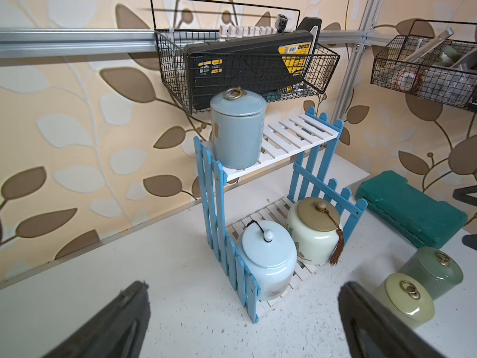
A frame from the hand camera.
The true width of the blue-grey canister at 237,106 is 7.1 cm.
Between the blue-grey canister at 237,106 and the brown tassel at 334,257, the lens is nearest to the blue-grey canister.
